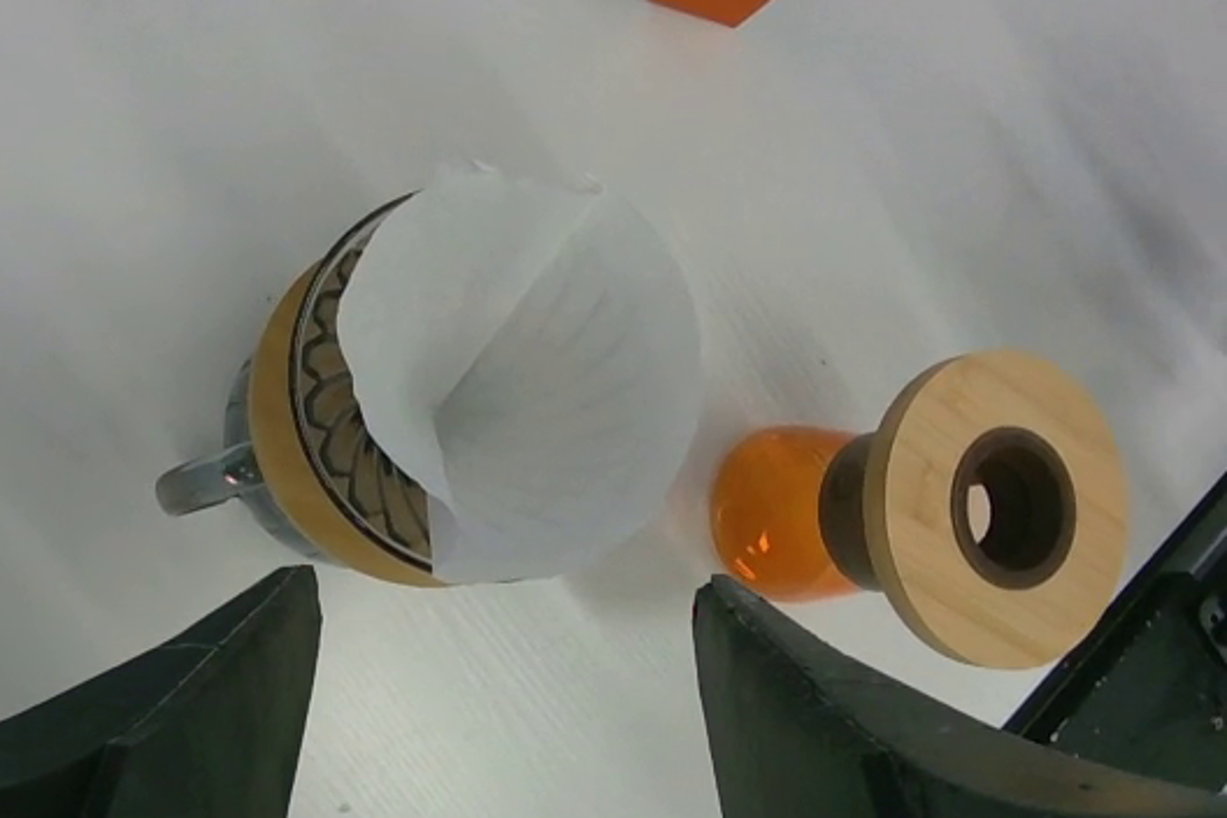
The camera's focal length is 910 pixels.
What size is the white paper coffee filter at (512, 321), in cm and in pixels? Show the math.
Physical size ≈ 10.4 cm
Opposite edges: (446, 178), (615, 545)
Size in pixels = √((615 − 446)² + (545 − 178)²) = 404 px
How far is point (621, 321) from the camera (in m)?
0.265
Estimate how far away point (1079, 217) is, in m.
0.547
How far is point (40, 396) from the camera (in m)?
0.358
